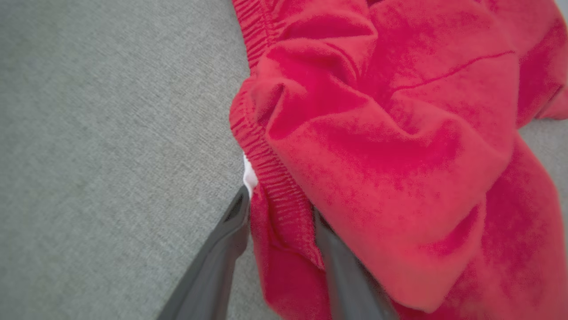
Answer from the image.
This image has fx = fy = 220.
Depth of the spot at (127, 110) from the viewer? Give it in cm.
The depth is 11 centimetres.
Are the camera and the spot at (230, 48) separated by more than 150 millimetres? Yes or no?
No
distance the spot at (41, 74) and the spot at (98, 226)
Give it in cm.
Roughly 9 centimetres in a straight line.
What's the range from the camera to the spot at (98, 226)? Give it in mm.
Around 95 millimetres.
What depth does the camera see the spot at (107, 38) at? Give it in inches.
5 inches.
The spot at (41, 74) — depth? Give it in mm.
The camera is 113 millimetres from the spot at (41, 74).
